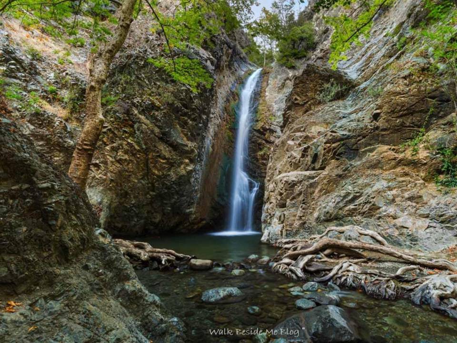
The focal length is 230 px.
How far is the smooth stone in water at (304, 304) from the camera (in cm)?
418.0
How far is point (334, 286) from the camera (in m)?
5.070
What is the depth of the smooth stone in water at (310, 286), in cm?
504.5
